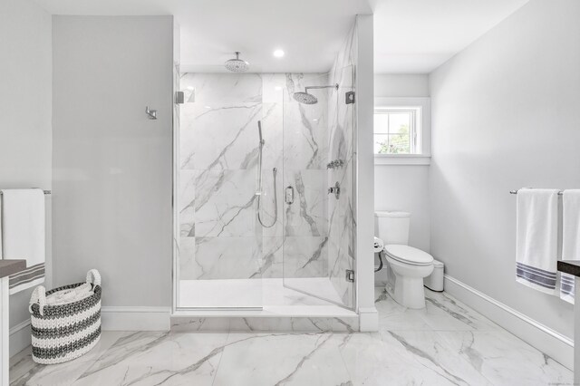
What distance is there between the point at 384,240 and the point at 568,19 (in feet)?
6.91

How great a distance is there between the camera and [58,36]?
2.20 m

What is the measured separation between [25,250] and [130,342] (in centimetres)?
89

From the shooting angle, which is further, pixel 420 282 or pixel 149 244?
pixel 420 282

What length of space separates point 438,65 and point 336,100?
4.82 ft

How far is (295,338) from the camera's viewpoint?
2.08 metres

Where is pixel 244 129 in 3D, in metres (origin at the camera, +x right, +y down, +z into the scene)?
(-0.36, -0.50, 2.34)

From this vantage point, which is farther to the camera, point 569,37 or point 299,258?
point 299,258

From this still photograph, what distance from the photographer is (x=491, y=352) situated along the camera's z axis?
1.91 m

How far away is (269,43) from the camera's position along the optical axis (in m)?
2.62

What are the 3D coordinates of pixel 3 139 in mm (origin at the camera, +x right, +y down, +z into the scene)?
(-1767, -332, 1829)

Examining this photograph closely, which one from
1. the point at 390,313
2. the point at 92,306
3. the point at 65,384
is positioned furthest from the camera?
the point at 390,313

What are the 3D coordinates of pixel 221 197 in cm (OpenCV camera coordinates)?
(-54, 3, 233)

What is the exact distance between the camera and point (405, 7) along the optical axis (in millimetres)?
2102

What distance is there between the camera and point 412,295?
8.63 ft

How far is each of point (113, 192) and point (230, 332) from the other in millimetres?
1362

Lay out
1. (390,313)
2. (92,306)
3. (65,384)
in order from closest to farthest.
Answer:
(65,384) < (92,306) < (390,313)

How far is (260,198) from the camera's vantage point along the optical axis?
237cm

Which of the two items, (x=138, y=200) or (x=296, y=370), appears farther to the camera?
(x=138, y=200)

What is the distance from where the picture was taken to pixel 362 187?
221cm

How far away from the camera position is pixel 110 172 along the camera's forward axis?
223cm

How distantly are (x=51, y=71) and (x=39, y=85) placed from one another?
0.58 ft

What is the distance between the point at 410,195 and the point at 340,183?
4.17ft
